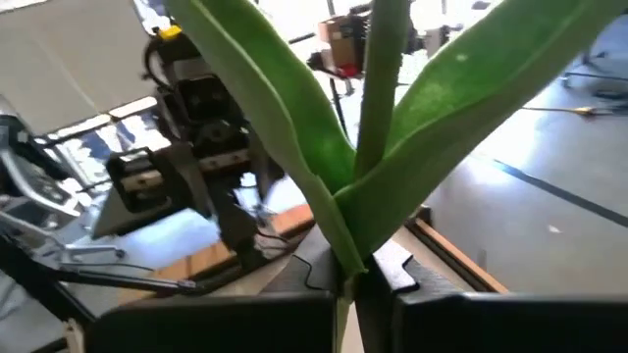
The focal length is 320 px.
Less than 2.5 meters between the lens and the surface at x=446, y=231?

Yes

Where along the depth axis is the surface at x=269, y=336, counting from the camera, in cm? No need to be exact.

Somewhere near 4 centimeters.

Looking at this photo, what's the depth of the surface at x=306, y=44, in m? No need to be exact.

About 3.56 meters from the camera.

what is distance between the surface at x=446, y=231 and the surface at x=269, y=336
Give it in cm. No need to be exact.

roughly 199 centimeters

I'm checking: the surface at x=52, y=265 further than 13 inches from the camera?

Yes

